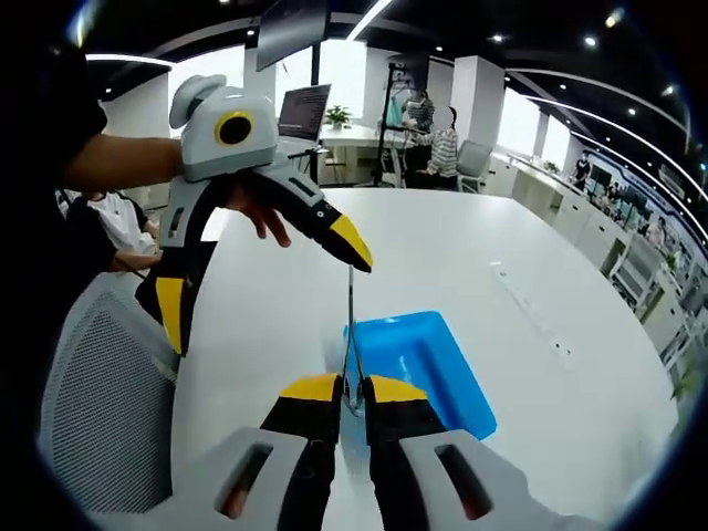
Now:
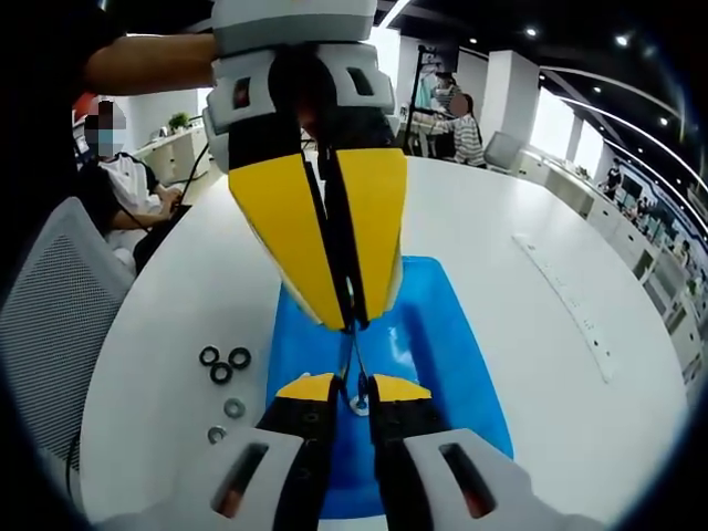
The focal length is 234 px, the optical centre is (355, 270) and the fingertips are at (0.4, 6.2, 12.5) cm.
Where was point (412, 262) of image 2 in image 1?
[422, 315]
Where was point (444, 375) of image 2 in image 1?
[456, 400]
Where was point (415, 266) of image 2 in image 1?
[422, 315]
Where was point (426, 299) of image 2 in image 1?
[432, 336]
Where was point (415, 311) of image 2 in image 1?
[425, 344]
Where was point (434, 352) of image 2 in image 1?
[446, 381]
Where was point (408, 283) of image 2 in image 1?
[419, 327]
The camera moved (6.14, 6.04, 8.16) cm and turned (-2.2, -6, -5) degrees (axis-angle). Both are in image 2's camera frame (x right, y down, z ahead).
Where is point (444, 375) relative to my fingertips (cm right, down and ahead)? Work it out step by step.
Match in image 1: (456, 400)
Lens distortion: too large to triangulate
Depth by eye ≈ 14.9 cm
Right of the camera ≈ 6.4 cm
Down from the camera ≈ 7.6 cm
From the fingertips = (right, down, depth) - fingertips = (6.4, 7.6, 14.9) - (0.4, 6.2, 12.5) = (6.0, 1.4, 2.4) cm
Between the fingers? no
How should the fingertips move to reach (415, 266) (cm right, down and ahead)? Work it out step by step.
Match in image 1: (422, 315)
Lens distortion: too large to triangulate
Depth by eye ≈ 18.7 cm
Right of the camera = (x - centre x) · depth / focal length = (415 - 355) · 18.7 / 234 = 4.8 cm
Down from the camera = (y - centre y) · depth / focal length = (266 - 270) · 18.7 / 234 = -0.3 cm
From the fingertips = (right, down, depth) - fingertips = (4.8, -0.3, 18.7) - (0.4, 6.2, 12.5) = (4.4, -6.5, 6.2) cm
Between the fingers? no
